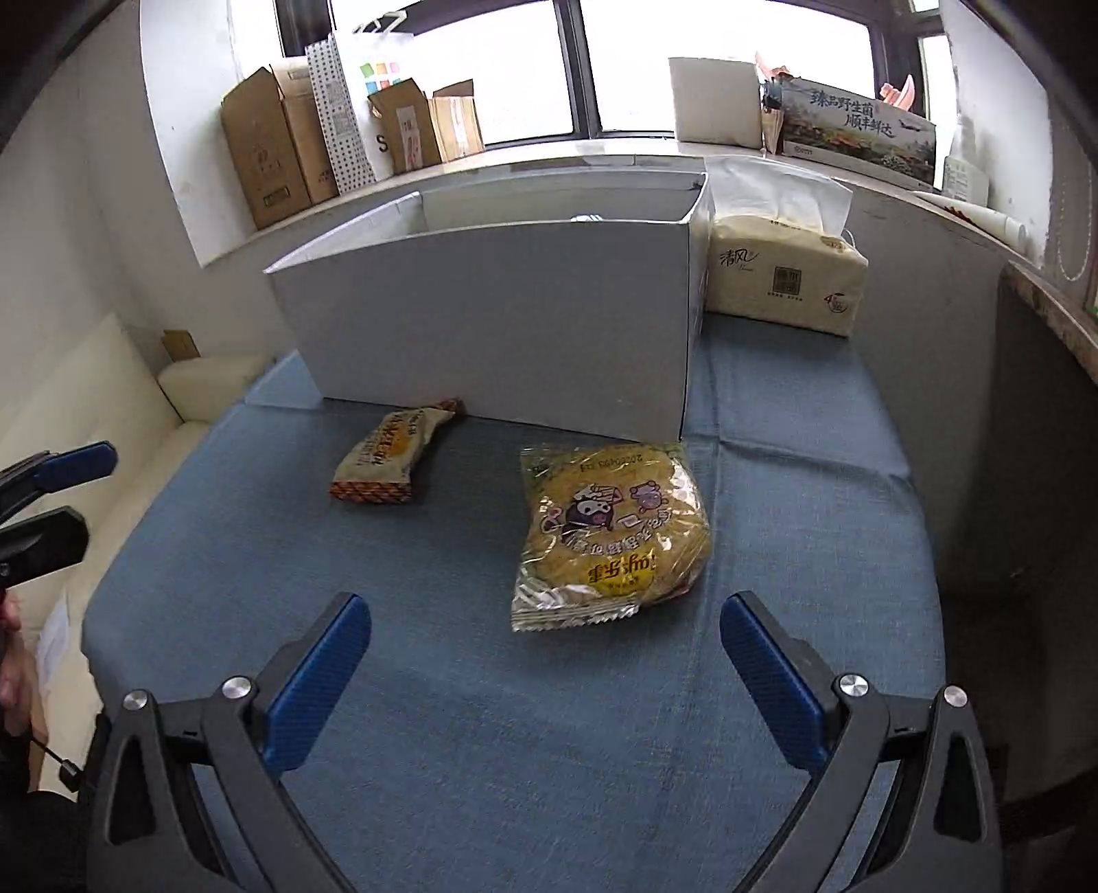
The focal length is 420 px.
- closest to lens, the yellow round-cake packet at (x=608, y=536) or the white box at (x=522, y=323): the yellow round-cake packet
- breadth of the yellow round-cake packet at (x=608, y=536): 77 mm
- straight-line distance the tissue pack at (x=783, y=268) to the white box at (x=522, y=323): 228 mm
